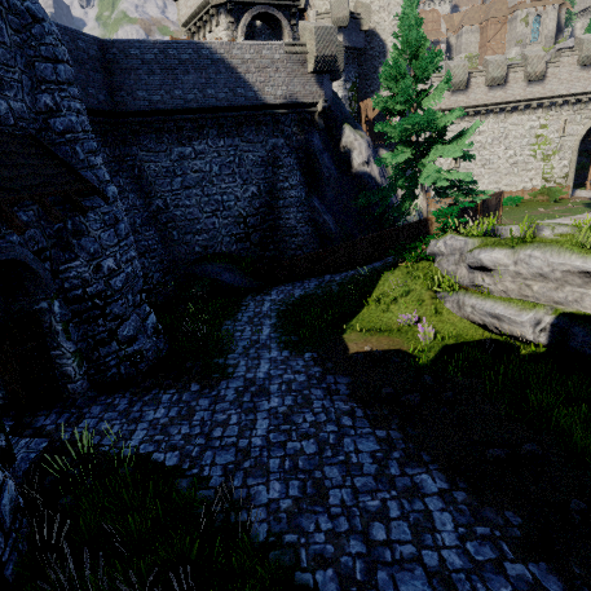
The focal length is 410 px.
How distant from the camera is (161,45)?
55.6 ft

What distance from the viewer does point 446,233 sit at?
1415 cm

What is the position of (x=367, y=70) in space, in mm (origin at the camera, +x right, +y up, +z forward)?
(6603, 21499, 41889)

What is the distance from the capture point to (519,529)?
6.21 metres

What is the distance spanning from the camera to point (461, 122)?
3813 cm

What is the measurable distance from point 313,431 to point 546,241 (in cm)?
837

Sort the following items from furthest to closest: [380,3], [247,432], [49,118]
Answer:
[380,3] > [49,118] > [247,432]

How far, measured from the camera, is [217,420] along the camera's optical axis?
29.8 ft

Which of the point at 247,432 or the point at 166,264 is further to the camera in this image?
the point at 166,264

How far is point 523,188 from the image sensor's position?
40173 millimetres

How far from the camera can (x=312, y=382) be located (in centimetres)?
1043

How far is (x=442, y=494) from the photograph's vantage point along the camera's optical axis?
22.2 ft

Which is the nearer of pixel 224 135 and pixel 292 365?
pixel 292 365

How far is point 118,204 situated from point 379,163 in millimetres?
12023

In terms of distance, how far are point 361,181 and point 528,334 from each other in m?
14.5

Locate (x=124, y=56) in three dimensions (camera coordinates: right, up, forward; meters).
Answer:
(-6.87, 9.49, 16.27)

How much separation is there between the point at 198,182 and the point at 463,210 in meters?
12.5

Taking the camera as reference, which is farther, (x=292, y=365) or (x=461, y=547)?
(x=292, y=365)

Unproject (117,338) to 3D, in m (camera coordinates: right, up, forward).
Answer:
(-5.09, -1.21, 11.17)

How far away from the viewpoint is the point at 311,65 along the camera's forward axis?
20.6 meters

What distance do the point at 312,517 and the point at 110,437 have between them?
16.3 ft

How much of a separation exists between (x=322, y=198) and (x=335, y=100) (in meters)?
6.51

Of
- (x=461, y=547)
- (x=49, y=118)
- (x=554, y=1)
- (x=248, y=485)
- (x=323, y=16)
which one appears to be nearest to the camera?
(x=461, y=547)
